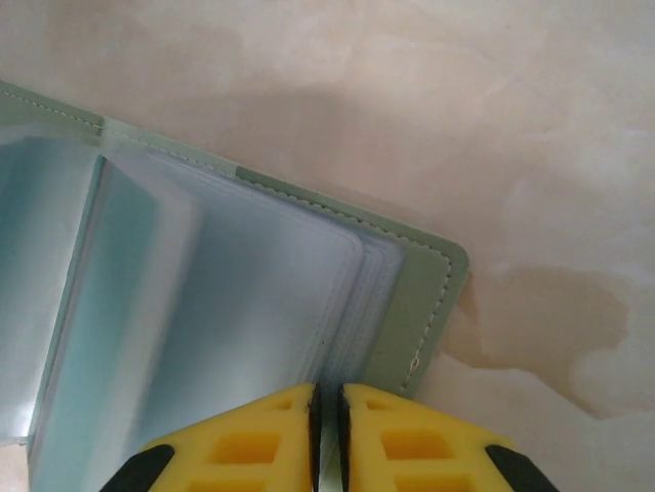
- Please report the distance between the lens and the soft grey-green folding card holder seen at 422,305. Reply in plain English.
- Around 8.9 cm.
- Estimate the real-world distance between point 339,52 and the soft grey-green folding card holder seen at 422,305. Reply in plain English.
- They're about 6.1 cm apart.
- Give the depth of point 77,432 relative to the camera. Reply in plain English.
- Maybe 11.5 cm.
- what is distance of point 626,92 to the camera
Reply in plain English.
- Point 626,92 sits about 7.8 cm away.
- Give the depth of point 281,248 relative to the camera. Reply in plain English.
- It's about 9.3 cm away.
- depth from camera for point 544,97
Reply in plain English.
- About 8.2 cm.
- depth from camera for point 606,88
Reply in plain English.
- 7.9 cm or so.
